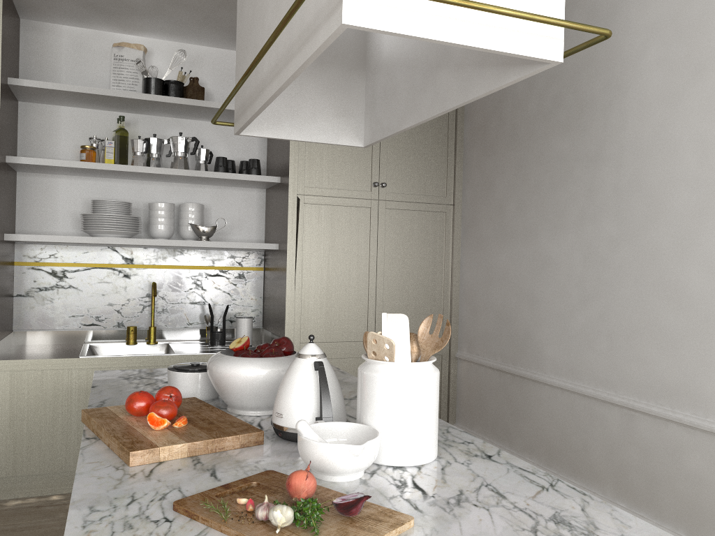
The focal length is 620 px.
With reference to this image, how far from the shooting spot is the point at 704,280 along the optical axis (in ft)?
7.01

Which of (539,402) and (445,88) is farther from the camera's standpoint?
(539,402)

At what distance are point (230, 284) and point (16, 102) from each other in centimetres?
147

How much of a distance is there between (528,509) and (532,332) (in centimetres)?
205

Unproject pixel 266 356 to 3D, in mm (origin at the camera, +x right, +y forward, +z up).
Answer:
(-238, 1615, -230)

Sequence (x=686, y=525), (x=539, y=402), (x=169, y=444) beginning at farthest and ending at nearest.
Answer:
(x=539, y=402)
(x=686, y=525)
(x=169, y=444)

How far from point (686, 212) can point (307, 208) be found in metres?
1.83

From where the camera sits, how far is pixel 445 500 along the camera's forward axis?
107 centimetres

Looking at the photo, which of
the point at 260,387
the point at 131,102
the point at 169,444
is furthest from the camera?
the point at 131,102

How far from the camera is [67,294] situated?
3.36 metres

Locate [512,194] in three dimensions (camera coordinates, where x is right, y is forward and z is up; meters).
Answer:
(0.80, 3.19, 0.38)

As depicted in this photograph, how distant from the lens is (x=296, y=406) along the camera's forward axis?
4.50 ft

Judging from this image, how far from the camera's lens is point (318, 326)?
3.37 meters

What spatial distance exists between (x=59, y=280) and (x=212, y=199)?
941 mm

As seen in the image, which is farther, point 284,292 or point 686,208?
point 284,292

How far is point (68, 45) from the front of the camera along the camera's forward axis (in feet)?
11.0

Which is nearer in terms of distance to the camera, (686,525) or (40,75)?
(686,525)

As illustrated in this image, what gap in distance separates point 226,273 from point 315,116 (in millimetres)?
2014

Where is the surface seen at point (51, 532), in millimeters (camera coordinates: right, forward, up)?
(-1247, 2522, -1076)

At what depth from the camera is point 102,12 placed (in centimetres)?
316

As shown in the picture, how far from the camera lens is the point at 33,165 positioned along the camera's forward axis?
3.04 meters

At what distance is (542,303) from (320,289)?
1.16m

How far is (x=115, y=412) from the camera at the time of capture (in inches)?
58.7
